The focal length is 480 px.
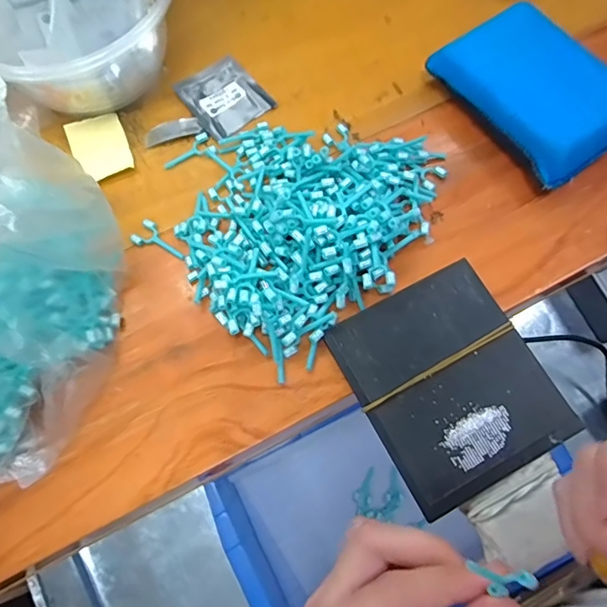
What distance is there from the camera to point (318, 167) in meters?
0.283

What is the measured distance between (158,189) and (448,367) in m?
0.206

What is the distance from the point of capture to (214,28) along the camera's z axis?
0.349 m

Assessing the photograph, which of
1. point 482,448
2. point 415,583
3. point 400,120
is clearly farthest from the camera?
point 400,120

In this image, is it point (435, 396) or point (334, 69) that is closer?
point (435, 396)

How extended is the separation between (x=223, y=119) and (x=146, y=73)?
5.7 centimetres

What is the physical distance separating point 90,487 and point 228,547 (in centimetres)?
18.4

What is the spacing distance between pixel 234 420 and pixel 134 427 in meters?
0.054

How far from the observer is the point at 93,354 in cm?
25.4

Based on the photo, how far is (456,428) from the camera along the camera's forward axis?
24.8 cm

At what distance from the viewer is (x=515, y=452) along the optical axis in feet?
0.799

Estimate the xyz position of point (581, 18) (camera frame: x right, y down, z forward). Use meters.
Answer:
(0.197, -0.202, 0.342)

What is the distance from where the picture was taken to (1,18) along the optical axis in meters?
0.256

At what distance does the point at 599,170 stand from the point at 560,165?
0.147 ft

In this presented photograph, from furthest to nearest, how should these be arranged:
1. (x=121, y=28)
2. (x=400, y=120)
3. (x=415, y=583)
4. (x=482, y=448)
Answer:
(x=400, y=120) > (x=121, y=28) > (x=482, y=448) > (x=415, y=583)

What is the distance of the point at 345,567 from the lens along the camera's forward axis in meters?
0.220

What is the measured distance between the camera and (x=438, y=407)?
25.1 cm

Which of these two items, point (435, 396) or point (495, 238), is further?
point (495, 238)

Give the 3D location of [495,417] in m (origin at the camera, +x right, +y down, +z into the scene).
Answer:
(0.099, 0.059, 0.249)

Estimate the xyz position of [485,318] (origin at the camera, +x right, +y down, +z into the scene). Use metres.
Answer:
(0.101, 0.008, 0.268)

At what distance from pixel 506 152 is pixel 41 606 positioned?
0.478 meters

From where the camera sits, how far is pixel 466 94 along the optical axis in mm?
299
